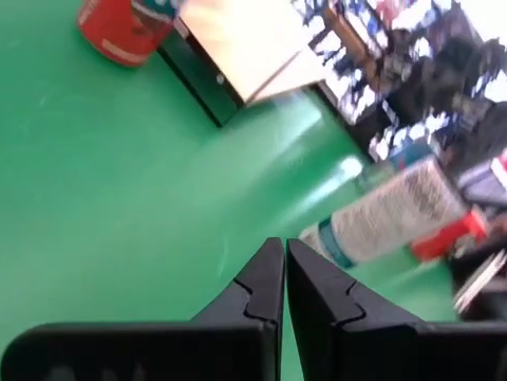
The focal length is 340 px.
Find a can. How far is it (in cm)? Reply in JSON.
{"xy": [124, 25], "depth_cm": 28.8}
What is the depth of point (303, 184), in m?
0.50
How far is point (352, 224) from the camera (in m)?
0.31
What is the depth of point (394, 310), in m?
0.06
